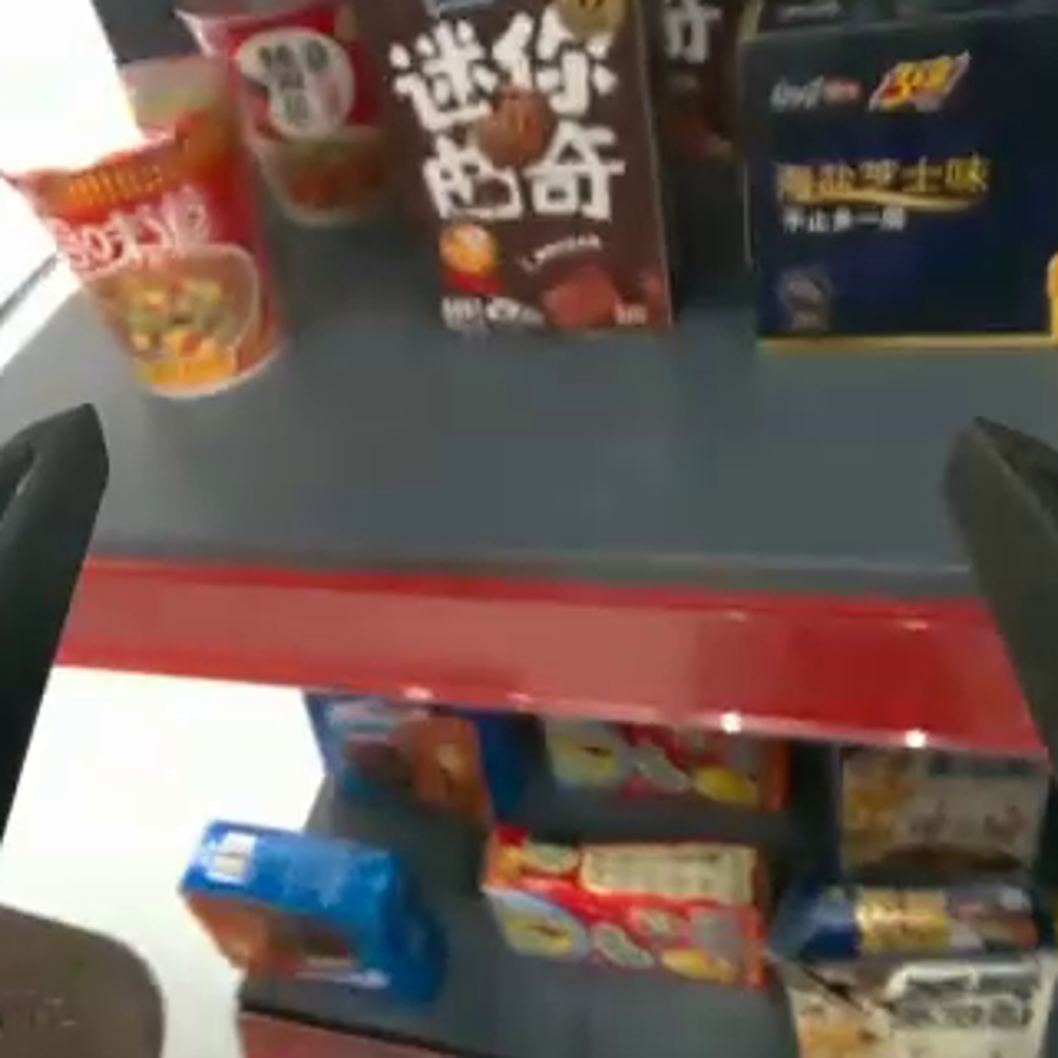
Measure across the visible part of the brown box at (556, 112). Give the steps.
True size ≈ 7.7 cm
Endpoints: (387, 121), (651, 108)
Size in pixels = √((651 - 387)² + (121 - 108)²) = 264 px
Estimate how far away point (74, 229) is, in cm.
33.4
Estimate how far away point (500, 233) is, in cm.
33.5
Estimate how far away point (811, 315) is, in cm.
32.1
